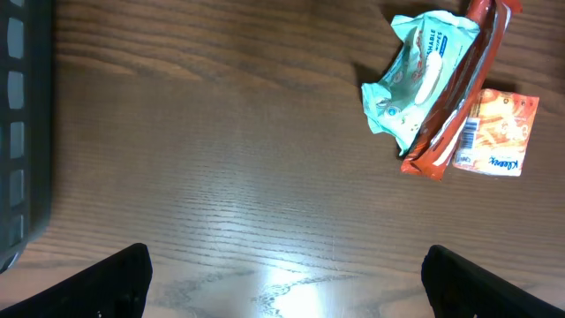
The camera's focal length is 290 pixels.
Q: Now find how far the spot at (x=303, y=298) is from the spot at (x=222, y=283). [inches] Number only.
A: 3.3
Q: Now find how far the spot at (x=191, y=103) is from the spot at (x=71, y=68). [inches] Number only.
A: 4.4
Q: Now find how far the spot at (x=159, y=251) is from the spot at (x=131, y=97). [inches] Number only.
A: 6.0
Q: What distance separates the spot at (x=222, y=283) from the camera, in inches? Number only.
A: 11.5
